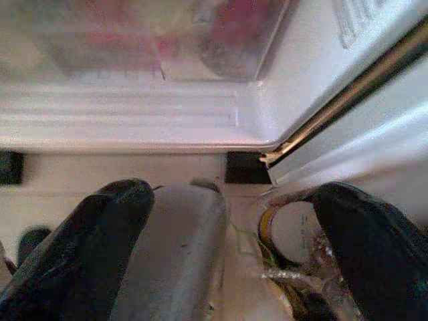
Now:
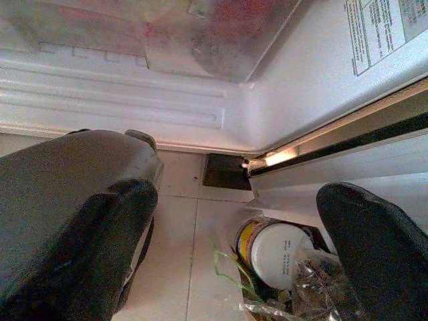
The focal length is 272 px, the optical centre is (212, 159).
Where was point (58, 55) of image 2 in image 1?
[87, 78]
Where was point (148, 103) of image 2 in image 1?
[168, 111]
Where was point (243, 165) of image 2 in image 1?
[260, 159]
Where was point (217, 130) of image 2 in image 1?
[232, 127]
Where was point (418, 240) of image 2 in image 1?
on the gripper
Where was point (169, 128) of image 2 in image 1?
[189, 131]
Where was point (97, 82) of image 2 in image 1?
[121, 97]
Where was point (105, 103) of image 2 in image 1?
[131, 115]
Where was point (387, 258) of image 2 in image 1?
on the gripper
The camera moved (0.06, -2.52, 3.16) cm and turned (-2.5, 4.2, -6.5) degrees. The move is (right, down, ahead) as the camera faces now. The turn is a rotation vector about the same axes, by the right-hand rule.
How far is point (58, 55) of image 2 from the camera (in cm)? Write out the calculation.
Same point in image 1: (87, 78)
Lens distortion: small
Corrected for the turn = (87, 78) rotated by (2.5, -4.2, 6.5) degrees = (71, 46)
Disparity in x = 71 − 58 = 13 px
Pixels from centre = 71 − 212 = -141 px
Depth = (focal length × move right − pixels from centre × move ahead) ÷ disparity = (272 × 0.06 − (-141) × 3.16) ÷ 13 = (16.32 − (-445.56)) ÷ 13 = 461.88 ÷ 13 = 35.5 cm
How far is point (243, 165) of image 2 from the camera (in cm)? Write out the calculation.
Same point in image 1: (260, 159)
Lens distortion: small
Corrected for the turn = (260, 159) rotated by (2.5, -4.2, 6.5) degrees = (240, 151)
Disparity in y = 151 − 165 = -14 px
Pixels from centre = 151 − 159 = -8 px
Depth = (focal length × move down − pixels from centre × move ahead) ÷ disparity = (272 × (-2.52) − (-8) × 3.16) ÷ (-14) = (-685.44 − (-25.28)) ÷ (-14) = -660.16 ÷ (-14) = 47.2 cm
